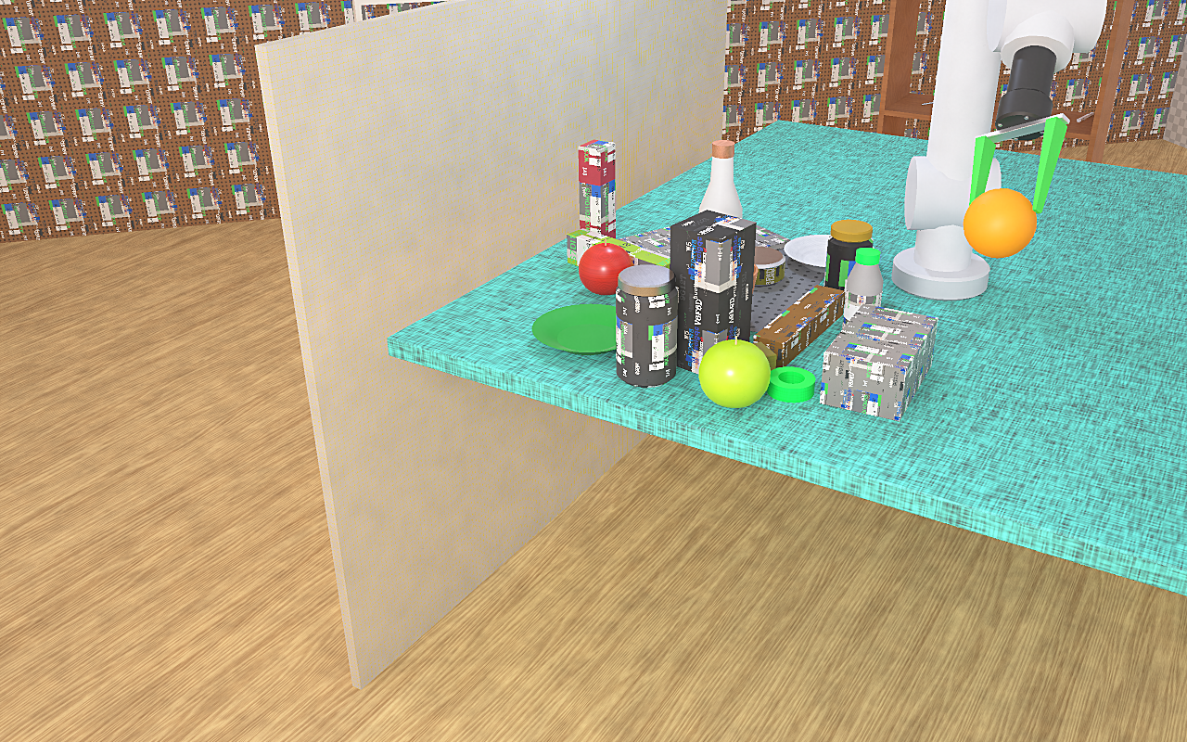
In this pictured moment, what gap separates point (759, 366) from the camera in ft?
4.14

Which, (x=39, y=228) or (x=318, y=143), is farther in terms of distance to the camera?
(x=39, y=228)

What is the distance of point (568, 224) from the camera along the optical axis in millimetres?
2087

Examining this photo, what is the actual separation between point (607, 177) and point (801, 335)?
1.452 feet

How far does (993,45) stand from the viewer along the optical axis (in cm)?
135.0

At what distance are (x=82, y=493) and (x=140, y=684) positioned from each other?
687 millimetres

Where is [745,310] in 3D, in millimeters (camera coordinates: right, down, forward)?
(190, -76, 1368)

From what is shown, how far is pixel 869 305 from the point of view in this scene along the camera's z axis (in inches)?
54.74

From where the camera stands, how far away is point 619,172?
2.21m

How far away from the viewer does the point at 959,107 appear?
147.0cm

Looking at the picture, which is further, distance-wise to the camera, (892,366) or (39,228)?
(39,228)

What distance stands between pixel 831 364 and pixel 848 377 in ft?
0.08

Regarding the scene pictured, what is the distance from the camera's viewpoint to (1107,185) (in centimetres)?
201.8

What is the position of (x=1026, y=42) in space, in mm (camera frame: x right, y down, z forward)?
(512, -389, 1296)

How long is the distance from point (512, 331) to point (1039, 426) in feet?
2.22

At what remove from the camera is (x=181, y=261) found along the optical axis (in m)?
3.66

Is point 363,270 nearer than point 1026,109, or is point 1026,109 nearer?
point 1026,109
